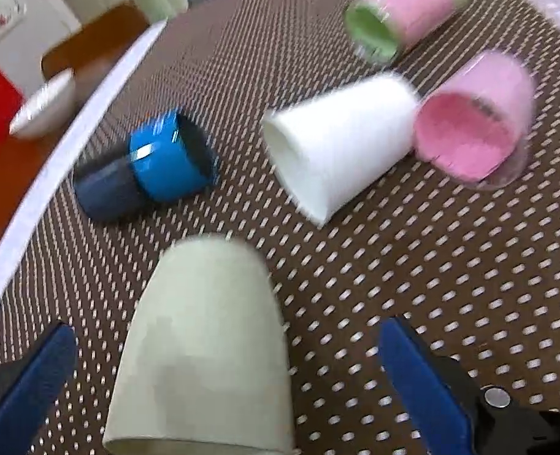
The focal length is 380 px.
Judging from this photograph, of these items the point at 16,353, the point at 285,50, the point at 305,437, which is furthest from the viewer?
the point at 285,50

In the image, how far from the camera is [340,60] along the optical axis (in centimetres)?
34.7

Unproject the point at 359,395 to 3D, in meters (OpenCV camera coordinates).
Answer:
(0.040, 0.080, 0.166)

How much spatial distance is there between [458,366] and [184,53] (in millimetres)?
571

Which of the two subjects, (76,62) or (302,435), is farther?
(76,62)

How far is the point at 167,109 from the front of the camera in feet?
1.394

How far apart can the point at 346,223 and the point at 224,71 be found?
0.954ft

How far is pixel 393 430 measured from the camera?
0.489ft

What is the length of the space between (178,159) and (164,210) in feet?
0.203

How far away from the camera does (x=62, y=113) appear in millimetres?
586

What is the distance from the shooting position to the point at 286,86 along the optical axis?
0.353m

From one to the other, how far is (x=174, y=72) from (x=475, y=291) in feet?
1.561

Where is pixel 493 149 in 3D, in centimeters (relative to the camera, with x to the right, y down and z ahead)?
(13.2, -4.5, 20.1)

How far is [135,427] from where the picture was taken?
0.112 meters

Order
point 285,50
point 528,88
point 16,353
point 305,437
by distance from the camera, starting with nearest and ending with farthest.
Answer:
point 305,437, point 528,88, point 16,353, point 285,50

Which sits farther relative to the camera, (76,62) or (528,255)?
(76,62)

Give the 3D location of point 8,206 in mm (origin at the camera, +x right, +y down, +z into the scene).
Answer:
(-414, -30, 474)

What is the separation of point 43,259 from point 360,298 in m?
0.320

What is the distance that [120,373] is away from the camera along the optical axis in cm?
13.6

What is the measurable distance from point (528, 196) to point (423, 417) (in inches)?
6.54

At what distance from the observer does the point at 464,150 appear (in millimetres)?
211

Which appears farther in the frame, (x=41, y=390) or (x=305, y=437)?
(x=305, y=437)

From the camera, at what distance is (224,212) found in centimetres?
27.5
